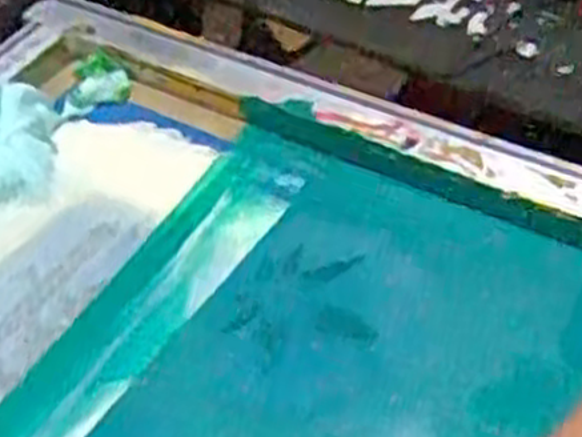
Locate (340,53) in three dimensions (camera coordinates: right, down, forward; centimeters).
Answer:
(4.2, -13.8, 86.8)

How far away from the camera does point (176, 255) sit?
0.696m

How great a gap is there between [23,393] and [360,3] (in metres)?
0.422

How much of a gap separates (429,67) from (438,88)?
2.3 cm

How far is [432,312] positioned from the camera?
2.031 feet

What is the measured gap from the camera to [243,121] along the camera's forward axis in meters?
0.752

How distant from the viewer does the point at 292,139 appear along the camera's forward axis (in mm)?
720

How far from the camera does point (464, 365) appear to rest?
59.0 cm

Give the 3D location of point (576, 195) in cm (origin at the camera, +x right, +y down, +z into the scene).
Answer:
(17.4, -1.4, 62.0)

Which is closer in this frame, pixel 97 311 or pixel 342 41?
pixel 97 311

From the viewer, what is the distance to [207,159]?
0.748 meters

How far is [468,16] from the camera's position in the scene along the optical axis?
828mm

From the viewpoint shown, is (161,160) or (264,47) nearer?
(161,160)

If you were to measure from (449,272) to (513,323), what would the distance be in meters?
0.055

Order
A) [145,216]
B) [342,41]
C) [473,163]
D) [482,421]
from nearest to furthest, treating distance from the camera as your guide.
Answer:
[482,421] < [473,163] < [145,216] < [342,41]

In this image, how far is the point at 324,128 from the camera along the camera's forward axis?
70.8 centimetres

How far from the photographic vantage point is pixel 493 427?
560 mm

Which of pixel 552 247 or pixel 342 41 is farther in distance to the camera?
pixel 342 41

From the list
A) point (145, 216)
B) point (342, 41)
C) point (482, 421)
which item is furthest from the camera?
point (342, 41)

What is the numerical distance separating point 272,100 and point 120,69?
5.33 inches

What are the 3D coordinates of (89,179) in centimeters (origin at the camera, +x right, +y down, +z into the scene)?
(-14.4, -2.8, 76.2)

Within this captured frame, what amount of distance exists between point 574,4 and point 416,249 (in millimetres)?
266

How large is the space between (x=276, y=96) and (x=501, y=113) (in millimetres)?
179
